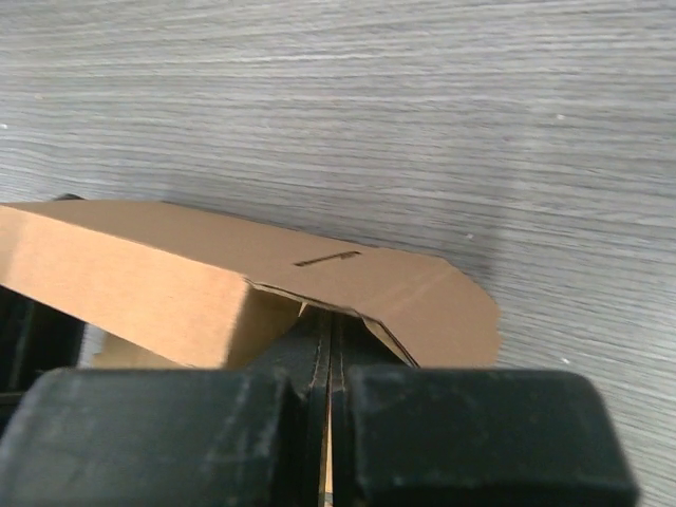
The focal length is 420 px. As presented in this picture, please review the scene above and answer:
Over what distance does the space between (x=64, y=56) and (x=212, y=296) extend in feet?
0.786

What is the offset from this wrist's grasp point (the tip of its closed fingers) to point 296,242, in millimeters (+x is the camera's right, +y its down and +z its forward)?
(-13, -22, 5)

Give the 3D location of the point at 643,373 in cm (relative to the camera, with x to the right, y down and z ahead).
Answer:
(9.6, 3.8, 13.0)

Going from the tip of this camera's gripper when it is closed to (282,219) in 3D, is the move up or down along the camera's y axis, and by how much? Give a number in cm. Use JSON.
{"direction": "up", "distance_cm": 3.3}

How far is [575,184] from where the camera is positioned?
0.444 feet

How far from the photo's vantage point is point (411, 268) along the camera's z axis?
0.136 m

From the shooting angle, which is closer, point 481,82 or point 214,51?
point 481,82

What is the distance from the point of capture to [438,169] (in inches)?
6.08

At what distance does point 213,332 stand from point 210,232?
0.060 m

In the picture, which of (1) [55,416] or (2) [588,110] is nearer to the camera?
(1) [55,416]

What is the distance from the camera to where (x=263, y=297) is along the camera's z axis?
0.332 feet

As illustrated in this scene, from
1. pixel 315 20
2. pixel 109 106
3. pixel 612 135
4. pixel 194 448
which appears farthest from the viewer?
pixel 109 106

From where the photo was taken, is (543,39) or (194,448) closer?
(194,448)

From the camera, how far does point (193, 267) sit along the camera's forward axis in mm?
105

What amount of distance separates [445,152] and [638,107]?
6.0 cm

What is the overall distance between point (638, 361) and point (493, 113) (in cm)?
9.4

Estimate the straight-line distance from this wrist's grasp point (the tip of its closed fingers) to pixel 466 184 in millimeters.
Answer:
65

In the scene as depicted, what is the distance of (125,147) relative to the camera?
0.230 m

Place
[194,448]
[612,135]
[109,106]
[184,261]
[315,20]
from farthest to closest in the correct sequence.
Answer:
[109,106]
[315,20]
[612,135]
[184,261]
[194,448]

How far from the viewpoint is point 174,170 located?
0.703 feet

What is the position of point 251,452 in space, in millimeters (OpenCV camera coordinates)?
(-7, 16, 33)

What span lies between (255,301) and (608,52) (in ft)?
0.434

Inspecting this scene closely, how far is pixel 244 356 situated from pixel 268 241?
58mm

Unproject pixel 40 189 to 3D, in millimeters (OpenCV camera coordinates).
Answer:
(-196, -42, 268)

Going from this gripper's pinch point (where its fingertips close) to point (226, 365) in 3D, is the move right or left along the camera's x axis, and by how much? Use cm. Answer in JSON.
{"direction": "left", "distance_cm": 2.3}

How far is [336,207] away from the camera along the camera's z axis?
17.4cm

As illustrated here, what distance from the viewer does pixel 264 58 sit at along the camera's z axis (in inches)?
7.31
